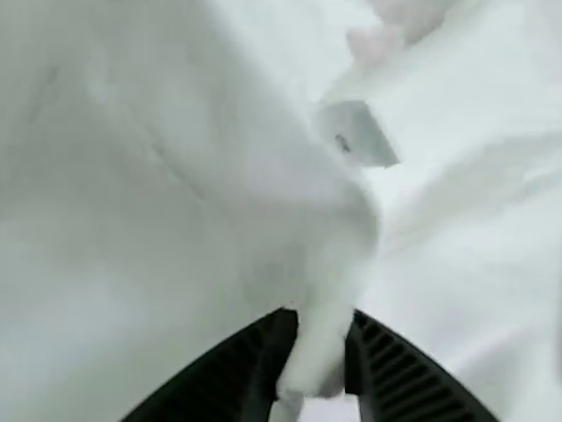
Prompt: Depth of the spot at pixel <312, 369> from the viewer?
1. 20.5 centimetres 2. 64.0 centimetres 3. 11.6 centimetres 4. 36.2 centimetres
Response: 3.

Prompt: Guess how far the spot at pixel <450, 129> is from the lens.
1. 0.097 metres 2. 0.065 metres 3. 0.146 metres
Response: 3.

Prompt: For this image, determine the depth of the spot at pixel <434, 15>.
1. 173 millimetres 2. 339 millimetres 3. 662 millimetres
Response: 1.

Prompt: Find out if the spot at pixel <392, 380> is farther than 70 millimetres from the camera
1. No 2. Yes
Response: 2.

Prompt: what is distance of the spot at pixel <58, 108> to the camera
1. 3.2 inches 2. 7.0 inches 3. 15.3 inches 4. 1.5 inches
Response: 2.

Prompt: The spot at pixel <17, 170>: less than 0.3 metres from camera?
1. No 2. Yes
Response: 2.

